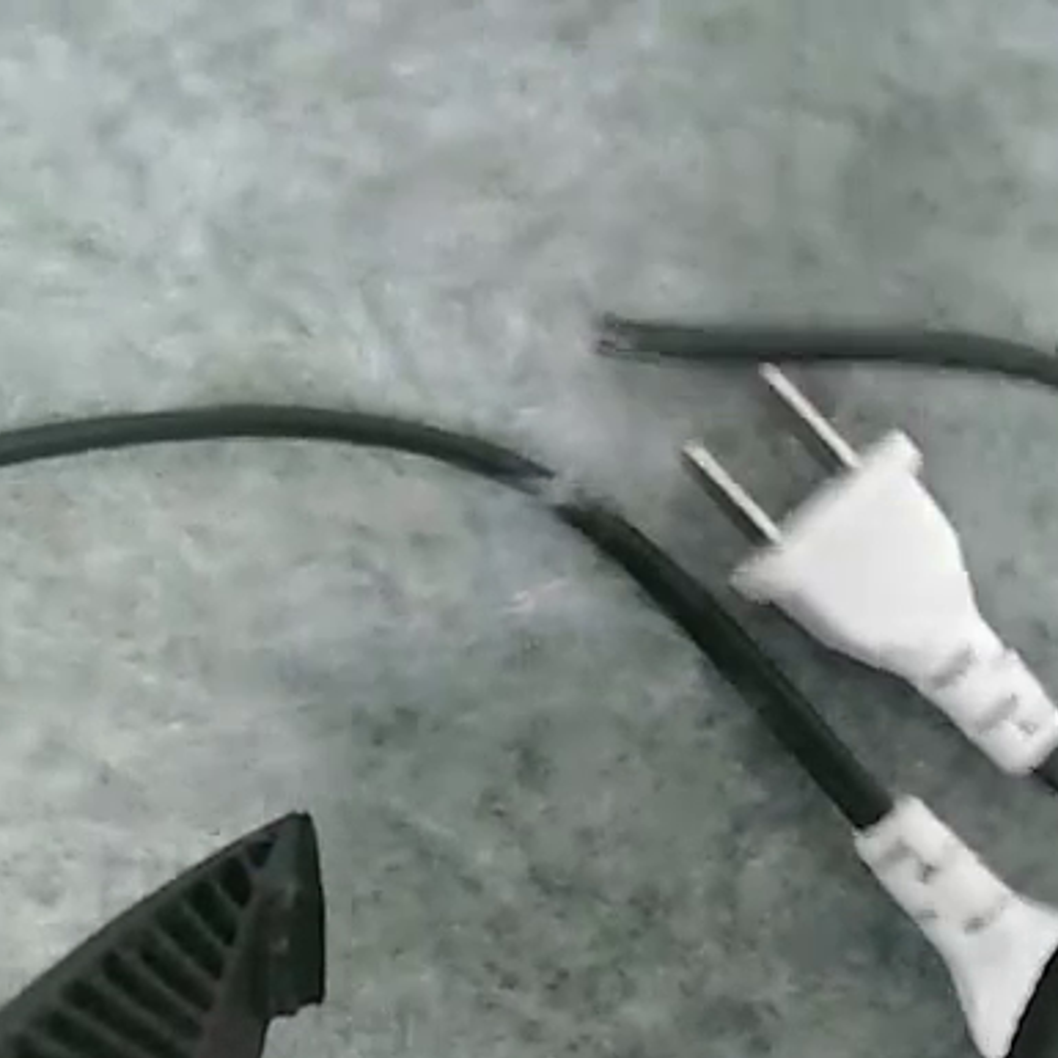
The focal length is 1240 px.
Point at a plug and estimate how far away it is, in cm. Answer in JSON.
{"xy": [864, 564], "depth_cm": 14.0}
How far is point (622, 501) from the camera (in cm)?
15.1
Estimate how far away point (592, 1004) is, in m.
0.15
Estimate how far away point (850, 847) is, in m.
0.15
